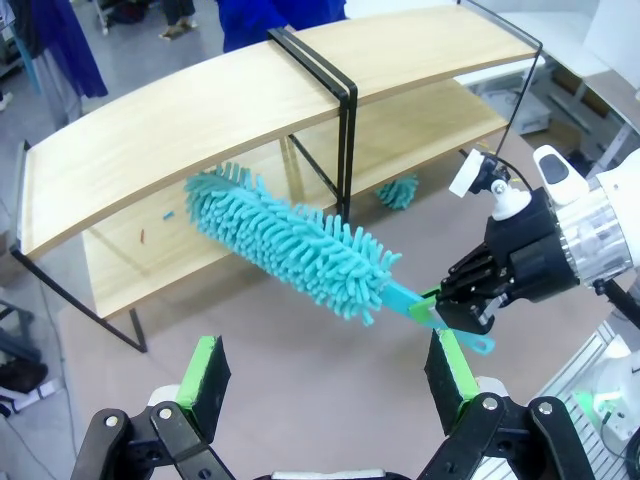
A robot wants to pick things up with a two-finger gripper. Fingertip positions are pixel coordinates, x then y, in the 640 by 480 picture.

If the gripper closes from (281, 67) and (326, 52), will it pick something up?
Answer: Yes

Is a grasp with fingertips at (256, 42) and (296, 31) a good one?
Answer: No

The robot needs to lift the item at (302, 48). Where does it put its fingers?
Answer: [[288, 76], [340, 62]]

